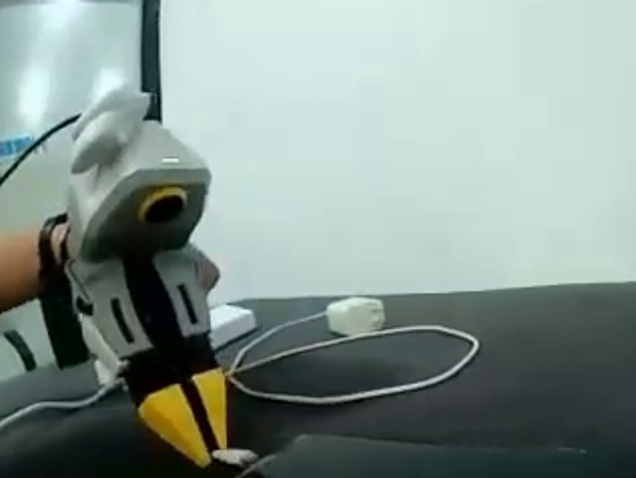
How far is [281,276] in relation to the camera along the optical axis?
827 mm

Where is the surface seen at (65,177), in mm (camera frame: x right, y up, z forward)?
(-139, 39, 201)

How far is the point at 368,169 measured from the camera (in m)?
0.635

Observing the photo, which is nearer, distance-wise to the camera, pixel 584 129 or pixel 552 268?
pixel 584 129

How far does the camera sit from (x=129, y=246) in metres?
0.222

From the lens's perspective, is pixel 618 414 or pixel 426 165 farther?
pixel 426 165

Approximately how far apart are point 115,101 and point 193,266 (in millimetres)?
115

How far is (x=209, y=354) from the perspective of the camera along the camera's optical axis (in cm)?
23.3

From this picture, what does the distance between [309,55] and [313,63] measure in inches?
0.86

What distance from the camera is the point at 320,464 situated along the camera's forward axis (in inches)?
5.64

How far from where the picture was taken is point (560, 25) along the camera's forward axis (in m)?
0.397

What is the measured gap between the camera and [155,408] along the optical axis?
19.2 cm

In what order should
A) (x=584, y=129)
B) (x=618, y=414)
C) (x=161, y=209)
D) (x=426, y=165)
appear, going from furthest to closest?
(x=426, y=165) > (x=584, y=129) > (x=161, y=209) > (x=618, y=414)

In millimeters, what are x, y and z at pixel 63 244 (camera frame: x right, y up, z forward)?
(-168, 5, 242)

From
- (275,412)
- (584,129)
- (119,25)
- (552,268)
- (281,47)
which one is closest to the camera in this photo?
(275,412)

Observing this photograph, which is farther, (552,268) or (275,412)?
(552,268)

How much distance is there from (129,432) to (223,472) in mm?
124

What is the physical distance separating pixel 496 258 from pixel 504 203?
0.071 metres

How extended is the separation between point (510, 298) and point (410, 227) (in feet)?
0.655

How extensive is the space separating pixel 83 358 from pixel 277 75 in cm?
60.3

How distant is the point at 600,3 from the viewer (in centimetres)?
35.6

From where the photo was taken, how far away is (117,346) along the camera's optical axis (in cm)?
20.0

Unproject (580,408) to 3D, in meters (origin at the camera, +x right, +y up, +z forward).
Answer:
(0.121, -0.077, 0.158)
